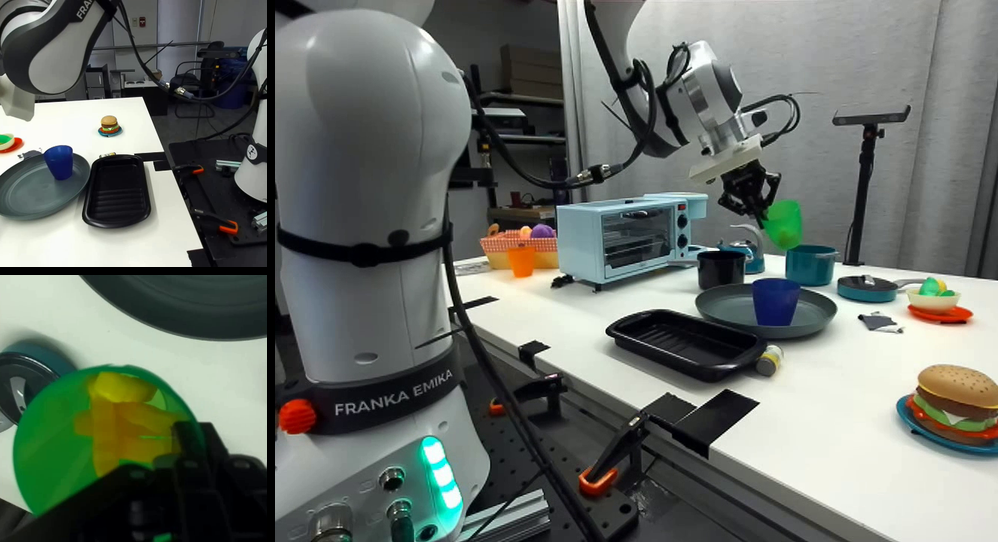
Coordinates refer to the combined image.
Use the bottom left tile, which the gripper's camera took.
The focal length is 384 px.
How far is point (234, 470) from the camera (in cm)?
12.4
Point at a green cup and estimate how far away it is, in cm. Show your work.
Location: (56, 455)
Opposite edges: (12, 461), (178, 394)
Size in the image = sqrt((178 - 12)**2 + (461 - 394)**2) = 179 px
Physical size ~ 7.8 cm
Distance = focal length * physical size / size in the image = 384 * 7.8 / 179 = 16.7 cm
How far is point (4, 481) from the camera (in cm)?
56.8
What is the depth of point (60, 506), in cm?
10.5
